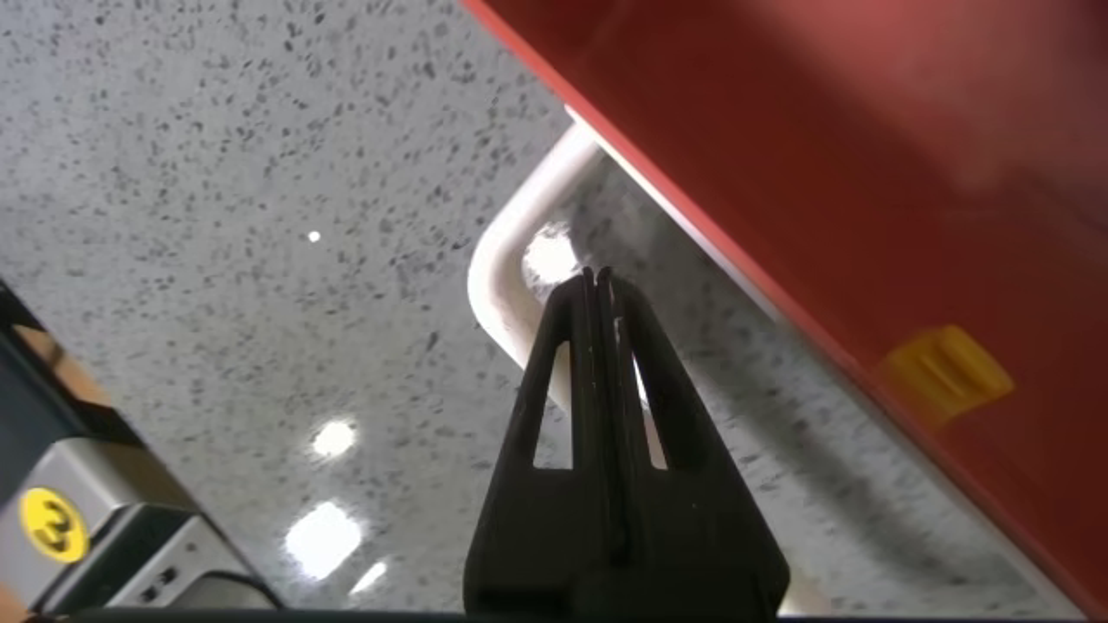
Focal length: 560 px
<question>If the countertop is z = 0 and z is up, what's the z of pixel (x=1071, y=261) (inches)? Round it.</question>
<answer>about 0 inches</answer>
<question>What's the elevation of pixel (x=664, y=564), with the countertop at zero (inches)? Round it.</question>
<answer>about 4 inches</answer>
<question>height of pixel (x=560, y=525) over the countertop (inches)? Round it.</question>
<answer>about 4 inches</answer>
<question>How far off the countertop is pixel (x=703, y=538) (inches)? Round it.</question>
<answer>about 3 inches</answer>
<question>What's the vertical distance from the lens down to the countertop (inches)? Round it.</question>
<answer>about 6 inches</answer>
